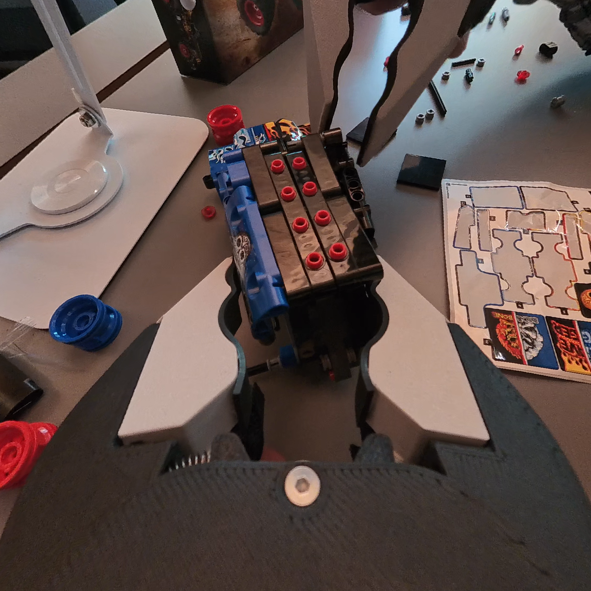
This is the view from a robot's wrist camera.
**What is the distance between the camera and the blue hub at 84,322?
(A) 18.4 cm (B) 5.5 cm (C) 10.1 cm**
(A) 18.4 cm

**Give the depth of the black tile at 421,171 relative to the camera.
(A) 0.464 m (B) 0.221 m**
(B) 0.221 m

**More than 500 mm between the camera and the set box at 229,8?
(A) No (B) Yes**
(A) No

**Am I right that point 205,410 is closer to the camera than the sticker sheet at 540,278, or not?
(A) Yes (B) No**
(A) Yes

